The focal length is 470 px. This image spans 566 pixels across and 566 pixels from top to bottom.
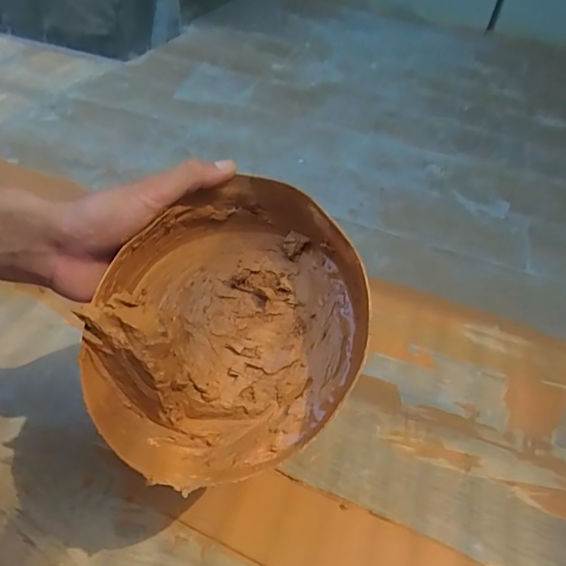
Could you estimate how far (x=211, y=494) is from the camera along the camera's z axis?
403 mm

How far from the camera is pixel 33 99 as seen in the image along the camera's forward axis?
4.090 feet

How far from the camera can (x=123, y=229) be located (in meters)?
0.289

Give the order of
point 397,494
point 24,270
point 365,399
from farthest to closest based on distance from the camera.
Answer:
point 365,399, point 397,494, point 24,270

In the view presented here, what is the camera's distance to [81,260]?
297mm

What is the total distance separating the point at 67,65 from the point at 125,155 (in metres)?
0.820

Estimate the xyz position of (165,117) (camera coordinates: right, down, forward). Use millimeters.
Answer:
(-229, -321, 919)

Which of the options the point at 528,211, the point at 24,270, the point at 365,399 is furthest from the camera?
the point at 528,211

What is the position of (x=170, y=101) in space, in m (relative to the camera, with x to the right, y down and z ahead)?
(-0.237, -0.383, 0.997)

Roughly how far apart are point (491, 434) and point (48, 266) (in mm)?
433

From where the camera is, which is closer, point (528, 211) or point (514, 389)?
point (514, 389)

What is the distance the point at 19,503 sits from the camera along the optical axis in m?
0.389

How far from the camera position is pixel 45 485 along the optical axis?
400 millimetres

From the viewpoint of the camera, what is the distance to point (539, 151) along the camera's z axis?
0.996 meters

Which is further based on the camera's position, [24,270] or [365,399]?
[365,399]

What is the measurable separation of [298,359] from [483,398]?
29.5 centimetres

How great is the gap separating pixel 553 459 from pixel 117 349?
0.428 meters

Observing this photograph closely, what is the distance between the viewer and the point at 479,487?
0.436m

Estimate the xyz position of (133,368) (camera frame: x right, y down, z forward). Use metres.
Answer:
(-0.089, 0.051, 0.283)

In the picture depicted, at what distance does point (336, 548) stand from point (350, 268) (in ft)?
0.788

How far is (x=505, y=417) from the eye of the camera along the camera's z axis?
19.38 inches

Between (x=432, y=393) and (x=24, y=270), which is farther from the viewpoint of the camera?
(x=432, y=393)

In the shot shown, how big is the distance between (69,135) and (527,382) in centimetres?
79.9
